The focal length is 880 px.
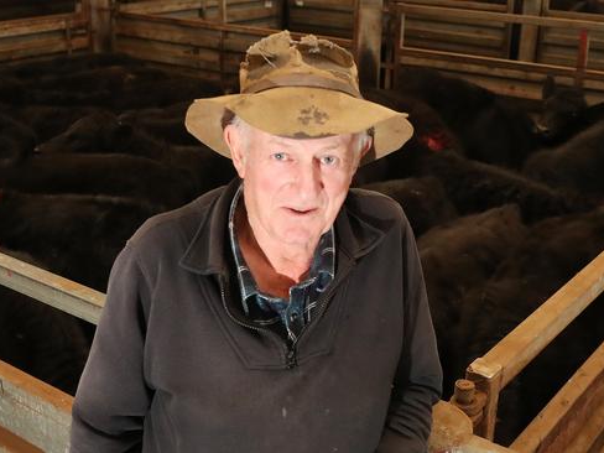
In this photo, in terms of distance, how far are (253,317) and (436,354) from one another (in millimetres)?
508

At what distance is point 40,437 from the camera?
2.78 m

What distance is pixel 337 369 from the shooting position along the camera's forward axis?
1.95 meters

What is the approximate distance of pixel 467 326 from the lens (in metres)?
4.42

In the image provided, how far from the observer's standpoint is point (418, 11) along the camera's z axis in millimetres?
9380

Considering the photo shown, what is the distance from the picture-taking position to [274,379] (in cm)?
189

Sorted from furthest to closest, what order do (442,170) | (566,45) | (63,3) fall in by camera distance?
1. (63,3)
2. (566,45)
3. (442,170)

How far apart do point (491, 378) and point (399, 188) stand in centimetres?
412

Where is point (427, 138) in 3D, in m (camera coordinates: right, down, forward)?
(1.09, -0.77, 7.59)

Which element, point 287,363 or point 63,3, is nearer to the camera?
point 287,363

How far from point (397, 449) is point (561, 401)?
99 cm

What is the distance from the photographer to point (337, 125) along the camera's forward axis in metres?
1.82

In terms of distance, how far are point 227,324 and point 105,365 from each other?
294mm

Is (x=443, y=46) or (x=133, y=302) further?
(x=443, y=46)

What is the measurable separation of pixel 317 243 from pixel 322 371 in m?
0.30

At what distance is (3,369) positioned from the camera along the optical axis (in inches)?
115

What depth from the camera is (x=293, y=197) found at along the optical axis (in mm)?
1881

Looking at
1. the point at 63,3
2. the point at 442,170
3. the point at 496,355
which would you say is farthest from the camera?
the point at 63,3

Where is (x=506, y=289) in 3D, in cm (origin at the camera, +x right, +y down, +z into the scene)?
(112, 34, 476)

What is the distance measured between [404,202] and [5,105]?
16.1ft

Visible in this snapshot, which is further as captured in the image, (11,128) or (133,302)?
(11,128)

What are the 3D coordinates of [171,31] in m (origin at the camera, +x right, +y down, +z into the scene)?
(-1.58, -2.36, 10.64)

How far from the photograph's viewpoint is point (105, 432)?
6.62ft
